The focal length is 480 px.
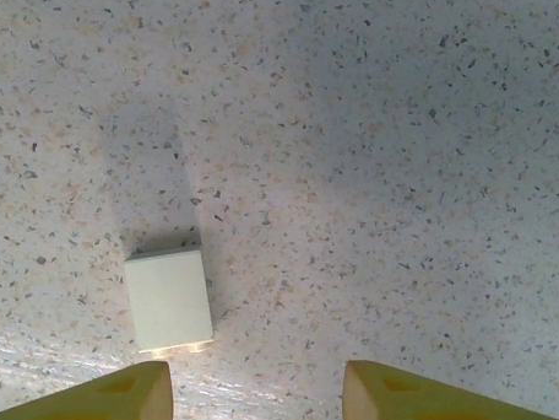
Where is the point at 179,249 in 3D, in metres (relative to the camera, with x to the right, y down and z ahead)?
(-0.042, 0.017, 0.199)

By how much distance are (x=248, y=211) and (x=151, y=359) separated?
0.077 meters

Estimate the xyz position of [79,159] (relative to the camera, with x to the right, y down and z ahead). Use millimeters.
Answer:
(-85, -22, 198)

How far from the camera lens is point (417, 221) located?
218 millimetres

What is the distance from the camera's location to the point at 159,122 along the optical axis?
0.661ft

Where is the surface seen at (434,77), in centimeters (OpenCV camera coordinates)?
(6.8, -5.8, 21.4)

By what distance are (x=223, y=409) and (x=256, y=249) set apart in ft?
0.240

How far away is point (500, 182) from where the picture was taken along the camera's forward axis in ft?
0.726

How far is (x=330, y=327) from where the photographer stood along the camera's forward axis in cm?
21.6

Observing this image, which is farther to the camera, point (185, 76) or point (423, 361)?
point (423, 361)

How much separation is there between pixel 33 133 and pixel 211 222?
8.4cm

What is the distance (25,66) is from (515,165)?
0.218 metres

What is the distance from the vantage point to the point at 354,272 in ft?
0.709

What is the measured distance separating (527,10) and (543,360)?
0.523ft

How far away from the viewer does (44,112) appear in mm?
195

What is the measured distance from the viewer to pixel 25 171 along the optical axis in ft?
0.642

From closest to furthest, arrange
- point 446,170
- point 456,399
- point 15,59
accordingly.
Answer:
point 456,399 < point 15,59 < point 446,170

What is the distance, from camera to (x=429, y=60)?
21.4cm

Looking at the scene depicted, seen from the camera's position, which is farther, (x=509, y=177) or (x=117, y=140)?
(x=509, y=177)

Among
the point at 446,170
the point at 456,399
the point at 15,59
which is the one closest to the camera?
the point at 456,399

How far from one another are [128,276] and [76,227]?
0.034 metres

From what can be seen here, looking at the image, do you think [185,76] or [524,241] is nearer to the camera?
[185,76]

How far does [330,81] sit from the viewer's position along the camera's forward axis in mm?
209
